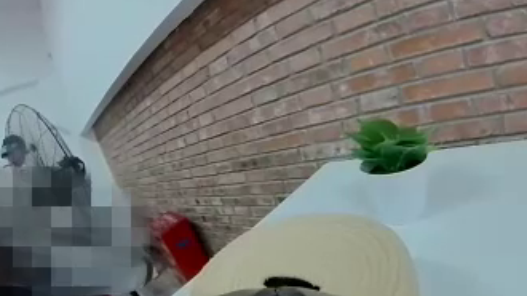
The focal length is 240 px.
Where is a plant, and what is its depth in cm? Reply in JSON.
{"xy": [392, 148], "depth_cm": 32.1}
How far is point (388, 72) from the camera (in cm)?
58.3
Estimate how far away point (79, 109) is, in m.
1.79
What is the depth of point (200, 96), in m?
1.03
